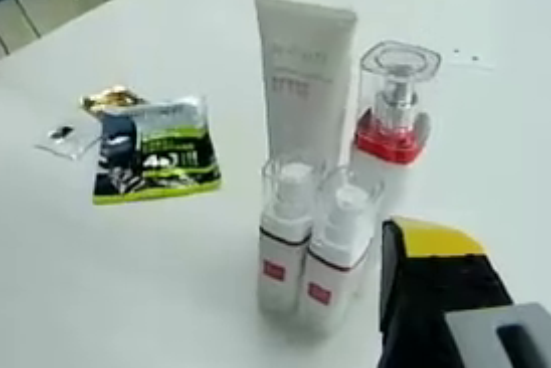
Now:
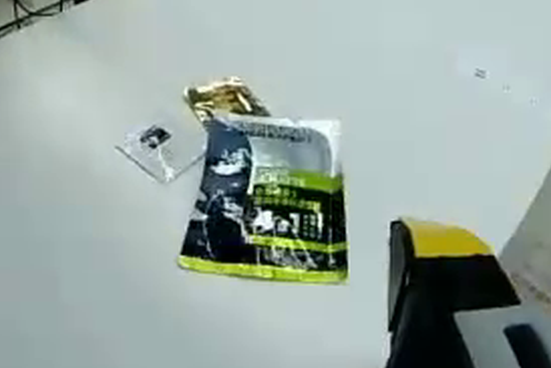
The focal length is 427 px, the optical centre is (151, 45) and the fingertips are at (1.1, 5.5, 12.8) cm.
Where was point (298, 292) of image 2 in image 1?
[185, 200]
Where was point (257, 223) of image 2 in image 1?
[146, 164]
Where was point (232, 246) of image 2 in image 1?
[130, 183]
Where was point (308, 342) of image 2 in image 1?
[201, 230]
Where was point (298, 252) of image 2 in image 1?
[181, 176]
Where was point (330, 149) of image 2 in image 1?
[197, 111]
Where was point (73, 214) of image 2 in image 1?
[9, 190]
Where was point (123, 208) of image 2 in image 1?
[46, 179]
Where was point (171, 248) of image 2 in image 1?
[87, 194]
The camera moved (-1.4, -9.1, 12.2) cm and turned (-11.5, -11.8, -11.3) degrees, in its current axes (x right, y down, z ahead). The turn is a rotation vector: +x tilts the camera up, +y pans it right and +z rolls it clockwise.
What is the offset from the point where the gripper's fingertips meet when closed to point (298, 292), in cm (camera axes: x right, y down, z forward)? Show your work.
Same point in image 1: (185, 200)
Lens distortion: too large to triangulate
Depth: about 23.6 cm
Right of the camera: about 9.8 cm
Down from the camera: about 16.4 cm
From the fingertips = (right, down, depth) - fingertips = (9.8, 16.4, 23.6) - (1.1, 5.5, 12.8) = (8.7, 10.9, 10.8) cm
Between the fingers? no
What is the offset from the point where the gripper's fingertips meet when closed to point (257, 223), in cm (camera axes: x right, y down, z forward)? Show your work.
Same point in image 1: (146, 164)
Lens distortion: too large to triangulate
Depth: about 28.4 cm
Right of the camera: about 7.7 cm
Down from the camera: about 13.0 cm
From the fingertips = (right, down, depth) - fingertips = (7.7, 13.0, 28.4) - (1.1, 5.5, 12.8) = (6.6, 7.5, 15.6) cm
Between the fingers? no
